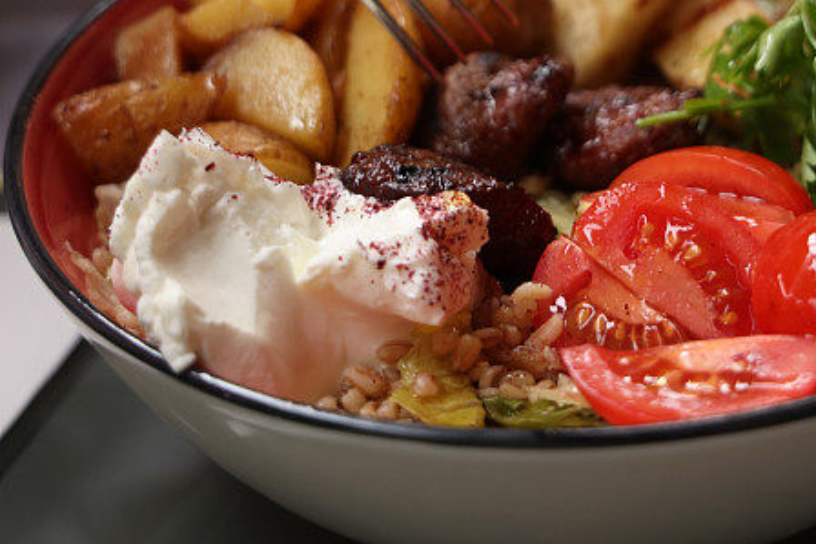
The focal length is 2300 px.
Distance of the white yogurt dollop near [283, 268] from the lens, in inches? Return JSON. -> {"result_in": 15.6}
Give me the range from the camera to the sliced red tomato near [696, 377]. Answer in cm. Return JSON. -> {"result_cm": 39.5}
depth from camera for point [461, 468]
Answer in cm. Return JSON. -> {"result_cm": 36.7}
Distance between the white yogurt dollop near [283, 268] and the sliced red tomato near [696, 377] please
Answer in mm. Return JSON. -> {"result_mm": 74}
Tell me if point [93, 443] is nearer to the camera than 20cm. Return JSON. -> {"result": false}
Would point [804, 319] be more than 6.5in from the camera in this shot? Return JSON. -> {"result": true}
